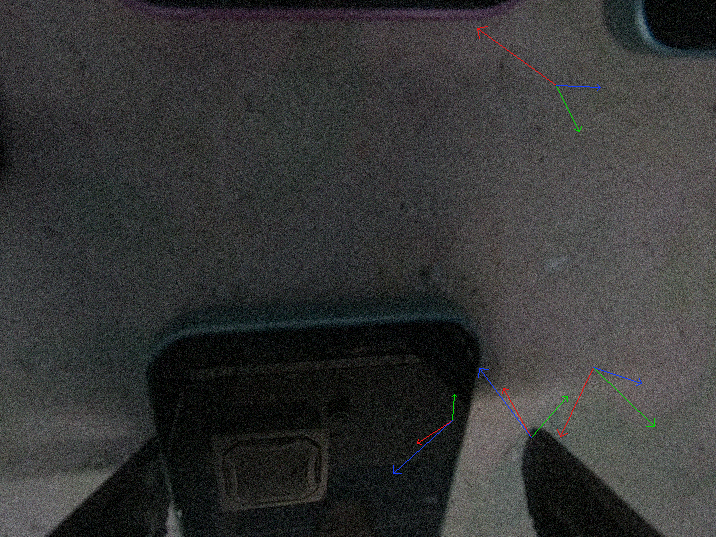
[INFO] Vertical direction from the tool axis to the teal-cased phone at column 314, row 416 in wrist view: Up
